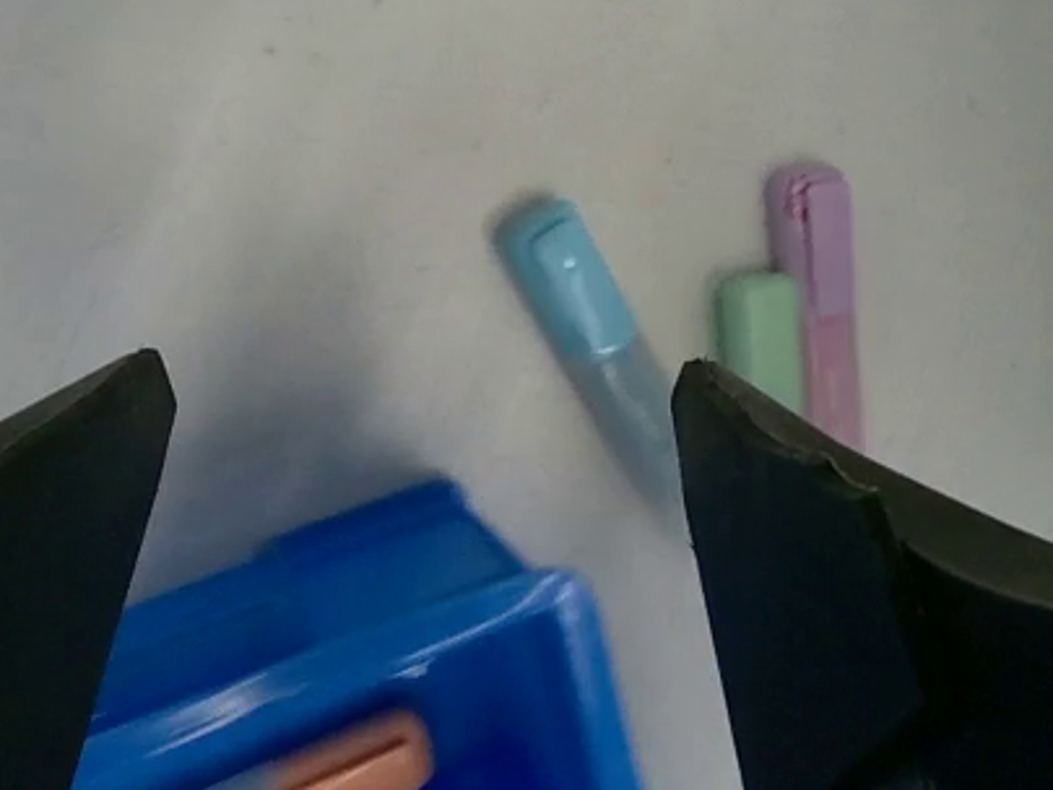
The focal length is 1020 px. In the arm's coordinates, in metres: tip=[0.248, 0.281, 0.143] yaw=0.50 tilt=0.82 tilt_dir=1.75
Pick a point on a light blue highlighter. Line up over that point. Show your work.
Light blue highlighter: at (544, 242)
Spot straight below the gripper: (278, 271)
Error right in the picture ≈ 0.069 m
Error up in the picture ≈ 0.008 m
Picture right, in the arm's axes = (cos(yaw), sin(yaw)) = (cos(0.50), sin(0.50)) = (0.878, 0.479)
Picture up, in the arm's axes = (-sin(yaw), cos(yaw)) = (-0.479, 0.878)
Move = error right × picture right + error up × picture up = 0.069 × (0.878, 0.479) + 0.008 × (-0.479, 0.878) = (0.057, 0.040) m
Target = tip + move = (0.248, 0.281) + (0.057, 0.040) = (0.305, 0.321) m
Distance to move = √(0.057² + 0.040²) = 0.070 m
Lined up to begin with (within 0.02 m)? 0.070 ≥ 0.02, so no
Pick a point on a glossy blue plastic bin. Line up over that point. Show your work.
Glossy blue plastic bin: at (388, 606)
Spot straight below the gripper: (278, 271)
Error right in the picture ≈ 0.012 m
Error up in the picture ≈ -0.064 m
Picture right, in the arm's axes = (cos(yaw), sin(yaw)) = (cos(0.50), sin(0.50)) = (0.878, 0.479)
Picture up, in the arm's axes = (-sin(yaw), cos(yaw)) = (-0.479, 0.878)
Move = error right × picture right + error up × picture up = 0.012 × (0.878, 0.479) + (-0.064) × (-0.479, 0.878) = (0.041, -0.050) m
Target = tip + move = (0.248, 0.281) + (0.041, -0.050) = (0.289, 0.231) m
Distance to move = √(0.041² + (-0.050)²) = 0.065 m
Lined up to begin with (within 0.02 m)? 0.065 ≥ 0.02, so no
